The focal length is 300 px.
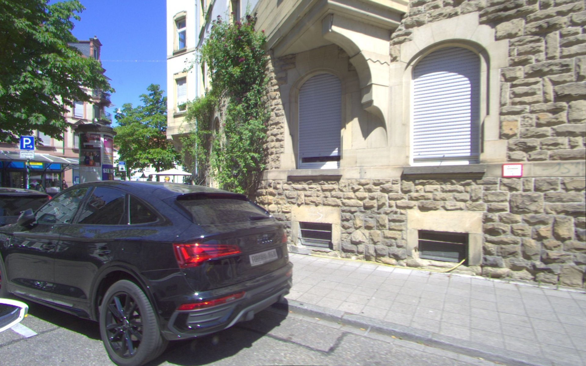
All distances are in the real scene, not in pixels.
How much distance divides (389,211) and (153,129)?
23124mm

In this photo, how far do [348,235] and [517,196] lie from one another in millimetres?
2861

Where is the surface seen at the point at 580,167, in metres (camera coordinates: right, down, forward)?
(4.07, -0.29, 4.25)

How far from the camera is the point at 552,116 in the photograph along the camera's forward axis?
175 inches

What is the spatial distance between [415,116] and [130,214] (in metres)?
4.97

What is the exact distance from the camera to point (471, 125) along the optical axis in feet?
17.0

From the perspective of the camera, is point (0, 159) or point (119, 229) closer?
point (119, 229)

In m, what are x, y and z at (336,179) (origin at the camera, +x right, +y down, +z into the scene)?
(0.89, -0.18, 6.14)

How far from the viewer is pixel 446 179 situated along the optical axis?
5145 mm

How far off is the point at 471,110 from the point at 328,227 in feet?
11.1

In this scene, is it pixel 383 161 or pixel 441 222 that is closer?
pixel 441 222

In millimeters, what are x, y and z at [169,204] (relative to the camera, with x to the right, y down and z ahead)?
(-1155, 138, 2791)

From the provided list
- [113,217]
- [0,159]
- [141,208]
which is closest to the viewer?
[141,208]

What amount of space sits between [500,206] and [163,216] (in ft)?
16.0

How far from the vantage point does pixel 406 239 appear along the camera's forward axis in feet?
17.9

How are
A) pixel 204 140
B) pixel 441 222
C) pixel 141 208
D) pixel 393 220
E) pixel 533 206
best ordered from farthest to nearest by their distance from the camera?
pixel 204 140 → pixel 393 220 → pixel 441 222 → pixel 533 206 → pixel 141 208

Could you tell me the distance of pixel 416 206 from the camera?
539 cm

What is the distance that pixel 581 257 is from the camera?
4.26 metres

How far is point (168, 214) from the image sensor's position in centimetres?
260

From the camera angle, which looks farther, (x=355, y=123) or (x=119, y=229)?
(x=355, y=123)

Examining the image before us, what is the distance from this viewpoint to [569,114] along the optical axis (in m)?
4.38

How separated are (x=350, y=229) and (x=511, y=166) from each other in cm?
287

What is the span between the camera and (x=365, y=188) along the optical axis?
5.83 m
